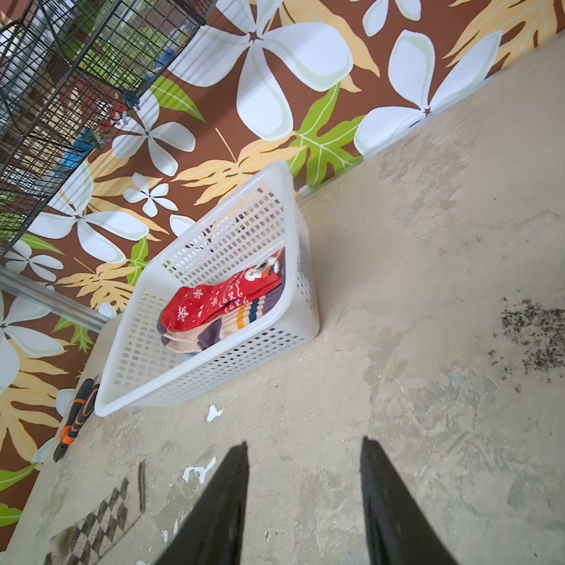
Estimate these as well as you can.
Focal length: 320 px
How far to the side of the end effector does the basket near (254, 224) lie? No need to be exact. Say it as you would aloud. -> Left by eight centimetres.
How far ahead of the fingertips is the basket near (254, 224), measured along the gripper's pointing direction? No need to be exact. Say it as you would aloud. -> Forty-four centimetres.
